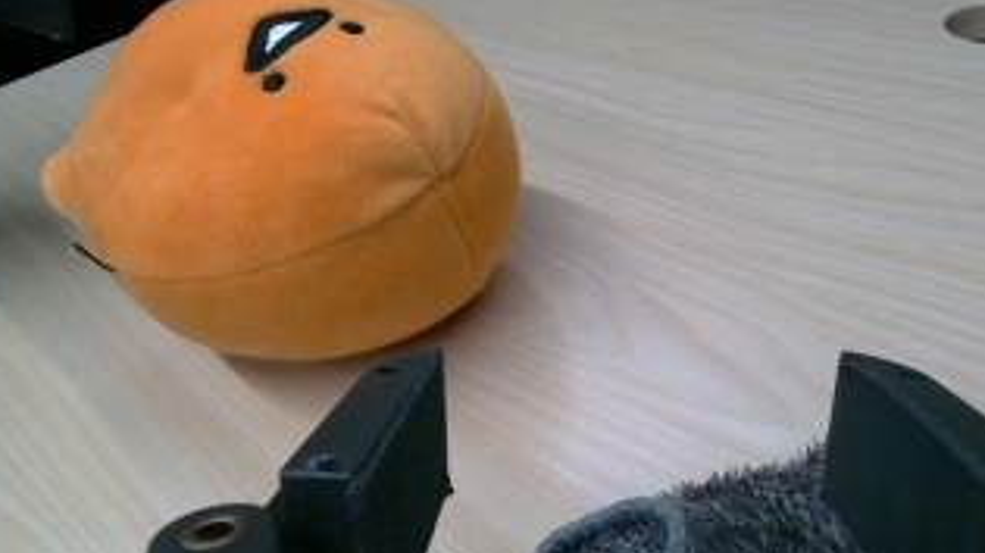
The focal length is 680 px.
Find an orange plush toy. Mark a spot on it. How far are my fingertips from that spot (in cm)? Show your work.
Where the fingertips would meet: at (625, 386), depth ≈ 11.2 cm
Orange plush toy: at (282, 173), depth ≈ 17.0 cm
Forward = object depth − fingertip depth = 17.0 − 11.2 = 5.8 cm
Right of the fingertips ≈ -8.1 cm
Down from the fingertips ≈ -5.0 cm
Straight-line distance = √(forward² + right² + down²) = √(5.8² + (-8.1)² + (-5.0)²) = 11.1 cm
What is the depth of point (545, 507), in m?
0.183
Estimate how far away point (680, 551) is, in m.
0.130
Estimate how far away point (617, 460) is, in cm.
19.0
